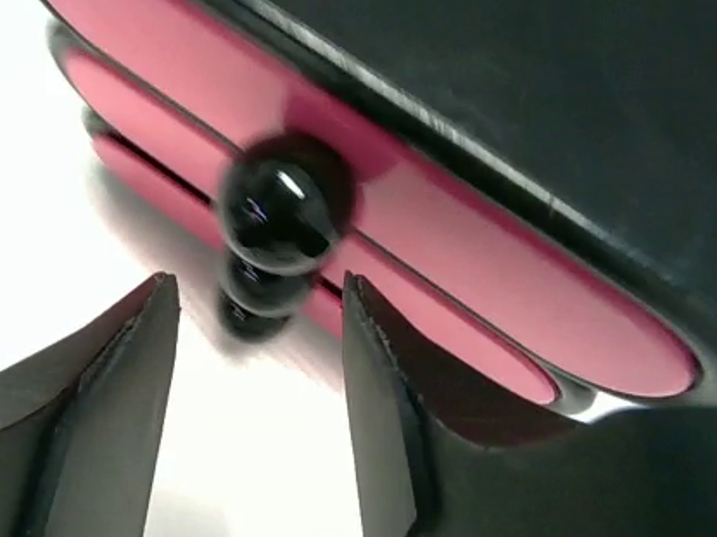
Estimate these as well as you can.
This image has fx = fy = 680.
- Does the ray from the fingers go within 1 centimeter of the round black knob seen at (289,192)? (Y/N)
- N
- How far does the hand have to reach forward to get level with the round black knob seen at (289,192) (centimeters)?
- It's 1.1 centimeters.
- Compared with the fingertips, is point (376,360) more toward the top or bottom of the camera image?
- Point (376,360) is closer to the bottom edge than the fingertips.
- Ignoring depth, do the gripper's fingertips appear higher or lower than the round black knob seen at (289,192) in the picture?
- In the picture, the gripper's fingertips appear lower than the round black knob seen at (289,192).
